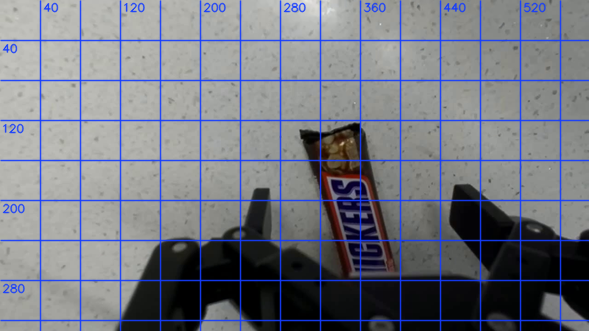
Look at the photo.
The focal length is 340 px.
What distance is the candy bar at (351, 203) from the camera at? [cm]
18.2

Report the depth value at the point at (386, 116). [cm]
19.6

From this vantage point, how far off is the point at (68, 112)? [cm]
19.8

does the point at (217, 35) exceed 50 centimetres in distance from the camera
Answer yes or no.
no

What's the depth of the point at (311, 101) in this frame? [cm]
19.5

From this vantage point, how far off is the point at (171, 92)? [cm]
19.6

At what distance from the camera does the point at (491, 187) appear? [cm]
20.1

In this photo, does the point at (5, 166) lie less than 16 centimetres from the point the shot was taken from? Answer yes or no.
no

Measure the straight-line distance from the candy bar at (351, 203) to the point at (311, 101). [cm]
6.3

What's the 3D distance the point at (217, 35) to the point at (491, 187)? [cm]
18.4

